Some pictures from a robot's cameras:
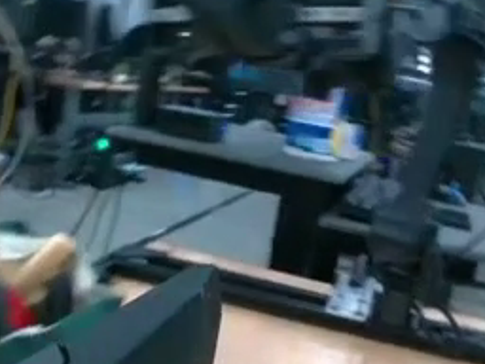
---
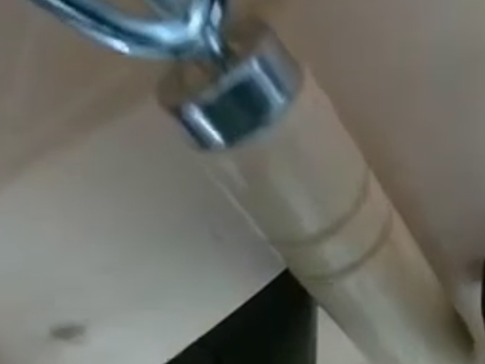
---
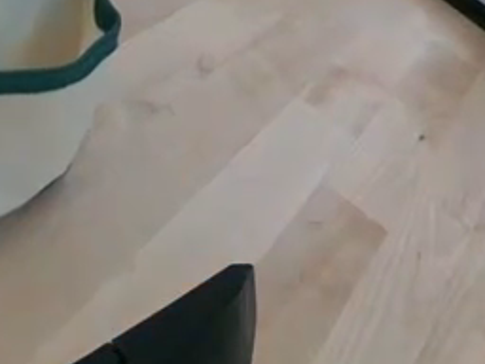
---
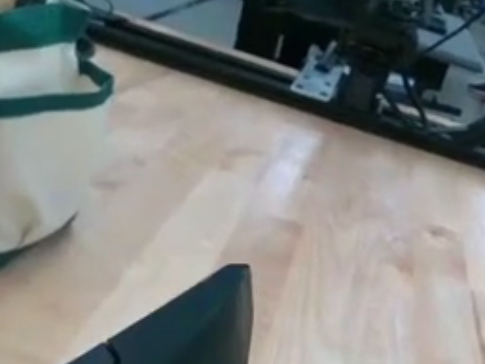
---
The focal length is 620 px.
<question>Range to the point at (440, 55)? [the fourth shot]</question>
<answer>38.5 in.</answer>
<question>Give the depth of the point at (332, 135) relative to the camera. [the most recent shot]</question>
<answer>27.4 in.</answer>
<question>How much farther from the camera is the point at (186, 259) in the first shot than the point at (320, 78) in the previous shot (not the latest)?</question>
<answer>18.8 in.</answer>
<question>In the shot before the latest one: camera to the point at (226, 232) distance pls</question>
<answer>12.3 in.</answer>
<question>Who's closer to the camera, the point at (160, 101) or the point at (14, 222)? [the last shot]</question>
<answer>The point at (14, 222).</answer>
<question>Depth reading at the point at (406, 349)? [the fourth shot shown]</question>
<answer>14.9 in.</answer>
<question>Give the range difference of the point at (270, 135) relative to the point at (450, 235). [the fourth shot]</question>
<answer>4.5 in.</answer>
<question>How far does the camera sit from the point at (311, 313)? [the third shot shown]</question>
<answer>11.7 in.</answer>
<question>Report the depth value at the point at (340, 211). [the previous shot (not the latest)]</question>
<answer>13.5 in.</answer>
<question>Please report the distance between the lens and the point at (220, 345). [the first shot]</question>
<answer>26.3 in.</answer>
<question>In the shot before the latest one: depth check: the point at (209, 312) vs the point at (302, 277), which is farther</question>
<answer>The point at (302, 277).</answer>
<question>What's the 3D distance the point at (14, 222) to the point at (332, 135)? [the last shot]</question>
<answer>16.5 in.</answer>
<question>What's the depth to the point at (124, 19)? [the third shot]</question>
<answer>15.0 in.</answer>
